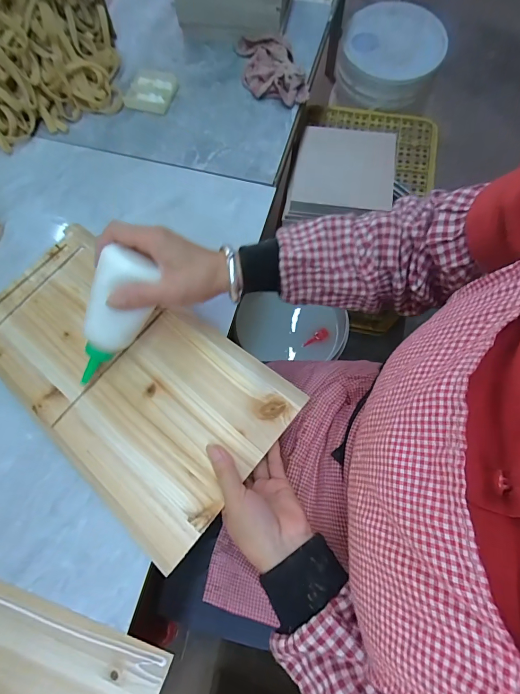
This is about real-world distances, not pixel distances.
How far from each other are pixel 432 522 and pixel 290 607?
18.0 centimetres

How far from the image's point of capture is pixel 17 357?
412 mm

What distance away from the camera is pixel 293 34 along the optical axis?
0.679 meters

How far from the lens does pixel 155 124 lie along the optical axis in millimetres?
547

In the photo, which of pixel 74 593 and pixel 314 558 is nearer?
pixel 314 558

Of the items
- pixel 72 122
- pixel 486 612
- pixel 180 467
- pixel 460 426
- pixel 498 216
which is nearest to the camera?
pixel 486 612

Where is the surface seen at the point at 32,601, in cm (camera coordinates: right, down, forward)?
(-24.1, 26.9, 36.6)

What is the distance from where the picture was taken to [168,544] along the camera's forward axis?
13.83 inches

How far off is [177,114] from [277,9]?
0.227m

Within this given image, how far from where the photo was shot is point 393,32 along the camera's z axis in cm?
100.0

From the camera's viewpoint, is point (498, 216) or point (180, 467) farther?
point (180, 467)

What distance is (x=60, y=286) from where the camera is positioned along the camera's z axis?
43.7cm

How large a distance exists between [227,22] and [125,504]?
0.736 meters

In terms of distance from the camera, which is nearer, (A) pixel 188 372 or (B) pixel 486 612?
(B) pixel 486 612

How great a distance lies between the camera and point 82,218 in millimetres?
512

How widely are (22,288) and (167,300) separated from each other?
0.259m

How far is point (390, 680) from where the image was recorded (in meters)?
0.174

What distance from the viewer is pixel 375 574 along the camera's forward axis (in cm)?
19.5

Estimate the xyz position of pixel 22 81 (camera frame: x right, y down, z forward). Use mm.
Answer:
(-356, -397, 517)

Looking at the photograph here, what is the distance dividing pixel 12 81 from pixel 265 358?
0.666 m

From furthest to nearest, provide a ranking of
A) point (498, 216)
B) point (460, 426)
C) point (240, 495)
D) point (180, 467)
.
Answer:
point (180, 467) > point (240, 495) > point (498, 216) > point (460, 426)

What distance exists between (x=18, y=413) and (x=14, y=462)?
0.186 feet

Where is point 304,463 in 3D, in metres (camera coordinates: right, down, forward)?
(0.057, 0.152, 0.449)
